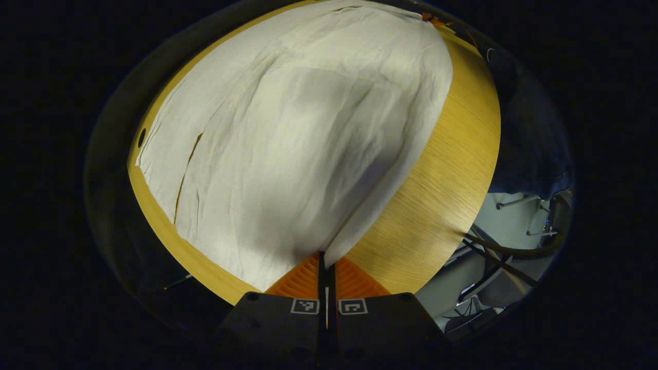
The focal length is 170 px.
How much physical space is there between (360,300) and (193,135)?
0.778 ft

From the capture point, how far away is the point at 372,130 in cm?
12.8

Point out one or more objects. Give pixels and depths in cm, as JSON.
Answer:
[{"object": "wooden table", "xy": [442, 190], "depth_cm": 12.6}]

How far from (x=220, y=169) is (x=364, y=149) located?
142mm

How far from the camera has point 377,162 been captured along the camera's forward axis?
131mm

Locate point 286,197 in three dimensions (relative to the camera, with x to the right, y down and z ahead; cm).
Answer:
(-3.8, 1.0, 14.3)

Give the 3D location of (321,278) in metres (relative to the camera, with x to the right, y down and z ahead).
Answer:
(-0.006, 0.073, 0.101)

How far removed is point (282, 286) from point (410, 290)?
0.149m

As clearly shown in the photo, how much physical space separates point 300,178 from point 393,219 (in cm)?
9.0

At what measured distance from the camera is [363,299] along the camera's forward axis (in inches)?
2.61

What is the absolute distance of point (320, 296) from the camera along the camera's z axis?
7.7cm

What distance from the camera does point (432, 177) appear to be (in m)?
0.126

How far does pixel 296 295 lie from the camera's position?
0.078 metres

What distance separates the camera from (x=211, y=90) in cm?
12.9

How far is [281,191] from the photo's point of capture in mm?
143
